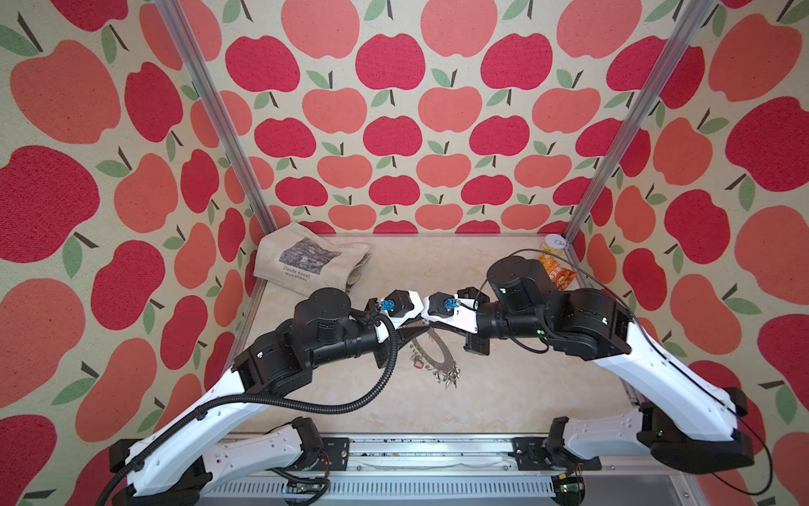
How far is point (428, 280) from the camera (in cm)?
110.9
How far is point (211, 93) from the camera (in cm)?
85.2
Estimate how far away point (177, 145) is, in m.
0.75
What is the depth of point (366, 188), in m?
1.12
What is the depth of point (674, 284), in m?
0.77
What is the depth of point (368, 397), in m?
0.35
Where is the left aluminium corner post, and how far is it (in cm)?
(212, 98), 86.0 cm
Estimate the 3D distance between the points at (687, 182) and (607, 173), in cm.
30.0
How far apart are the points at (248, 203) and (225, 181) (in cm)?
16.3
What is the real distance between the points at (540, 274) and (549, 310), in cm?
5.1
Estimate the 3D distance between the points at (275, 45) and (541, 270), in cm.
86.5
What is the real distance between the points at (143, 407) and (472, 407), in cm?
75.6
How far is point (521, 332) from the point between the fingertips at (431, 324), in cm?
17.2
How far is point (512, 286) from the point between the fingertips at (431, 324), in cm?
21.1
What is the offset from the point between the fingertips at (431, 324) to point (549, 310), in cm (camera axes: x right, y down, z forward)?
13.7, -4.9, -16.9
